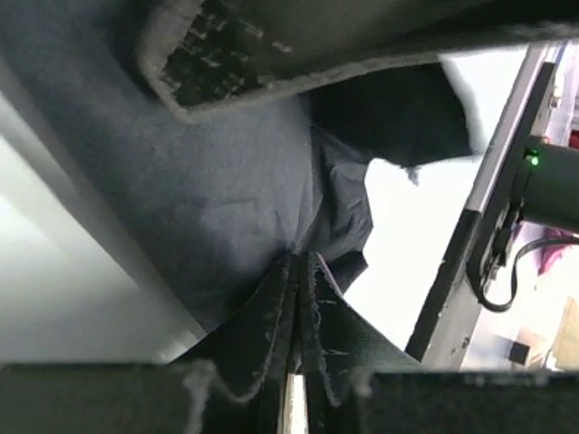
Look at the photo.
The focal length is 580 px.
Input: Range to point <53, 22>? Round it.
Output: It's roughly 8 cm from the lens.
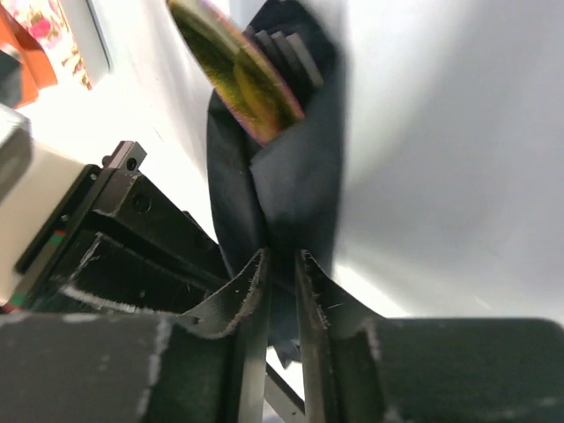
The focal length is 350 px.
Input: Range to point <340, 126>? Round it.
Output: It's roughly 11 cm from the lens.
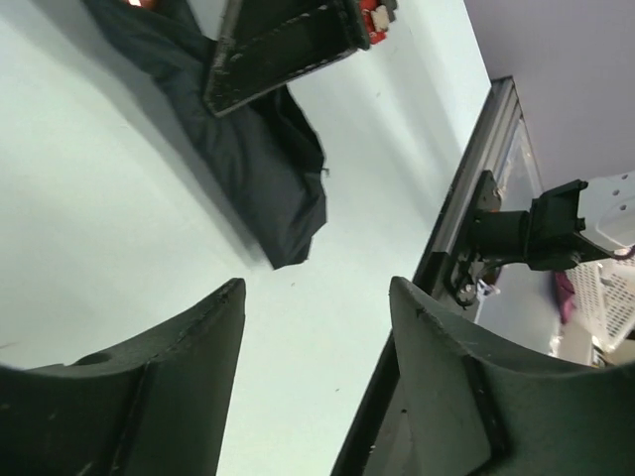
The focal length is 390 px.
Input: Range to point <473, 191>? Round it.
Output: It's roughly 52 cm from the lens.
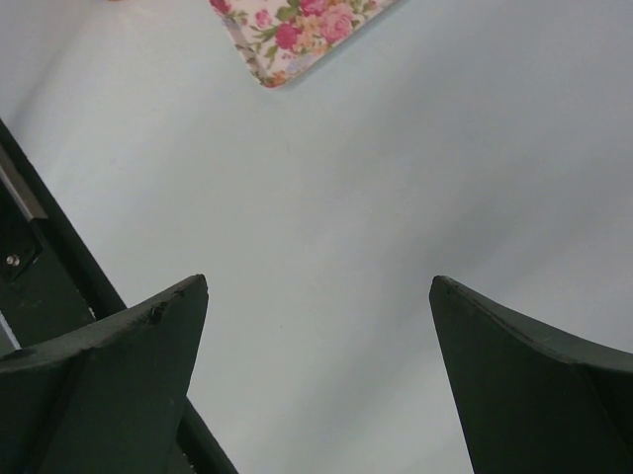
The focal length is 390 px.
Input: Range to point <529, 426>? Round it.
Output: It's roughly 8 cm from the lens.
